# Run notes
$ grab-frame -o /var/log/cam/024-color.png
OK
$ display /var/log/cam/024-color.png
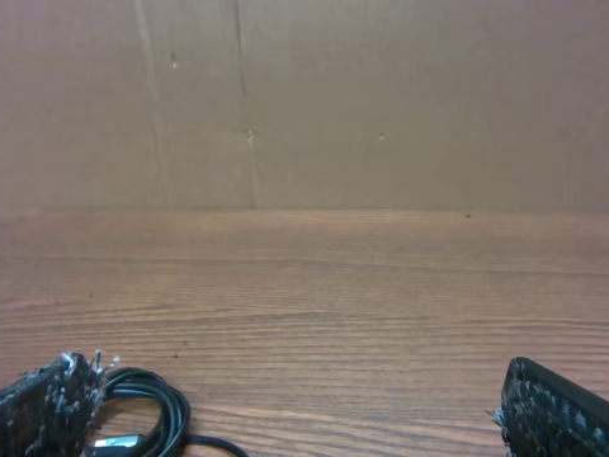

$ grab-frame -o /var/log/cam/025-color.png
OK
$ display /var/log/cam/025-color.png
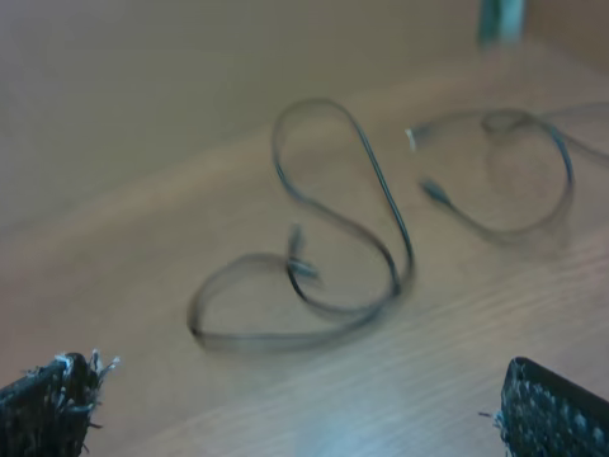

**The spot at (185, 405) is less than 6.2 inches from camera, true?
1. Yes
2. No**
2.

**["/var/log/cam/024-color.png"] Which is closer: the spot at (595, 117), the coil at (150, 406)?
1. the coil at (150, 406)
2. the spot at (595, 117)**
1.

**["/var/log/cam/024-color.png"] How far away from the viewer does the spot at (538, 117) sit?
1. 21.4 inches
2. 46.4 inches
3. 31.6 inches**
1.

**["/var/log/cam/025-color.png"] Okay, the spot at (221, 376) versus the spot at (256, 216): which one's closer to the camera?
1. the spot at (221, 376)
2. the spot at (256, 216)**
1.

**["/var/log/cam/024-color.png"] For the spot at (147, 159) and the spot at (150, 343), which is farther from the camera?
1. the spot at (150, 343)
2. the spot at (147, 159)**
2.

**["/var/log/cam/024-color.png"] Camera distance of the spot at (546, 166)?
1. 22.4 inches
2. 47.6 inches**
1.

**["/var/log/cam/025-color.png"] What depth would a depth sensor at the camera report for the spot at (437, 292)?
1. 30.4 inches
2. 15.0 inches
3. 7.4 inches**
2.

